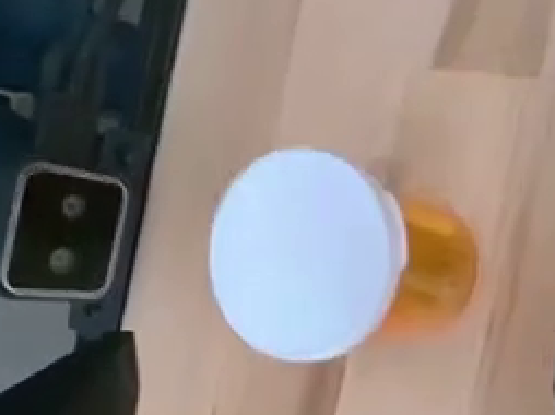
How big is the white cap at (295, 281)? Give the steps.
Actual span ≈ 4.4 cm
Edges: (272, 354), (337, 157)
Apparent span = √((337 - 272)² + (354 - 157)²) = 207 px
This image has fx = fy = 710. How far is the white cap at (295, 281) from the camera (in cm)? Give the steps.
Depth = focal length × actual span / apparent span = 710 × 4.4 / 207 = 15.1 cm
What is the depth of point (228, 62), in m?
0.251
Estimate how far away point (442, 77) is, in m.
0.207
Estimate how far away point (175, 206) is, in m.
0.258
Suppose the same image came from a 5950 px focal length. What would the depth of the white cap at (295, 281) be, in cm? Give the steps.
Depth = focal length × actual span / apparent span = 5950 × 4.4 / 207 = 126.5 cm
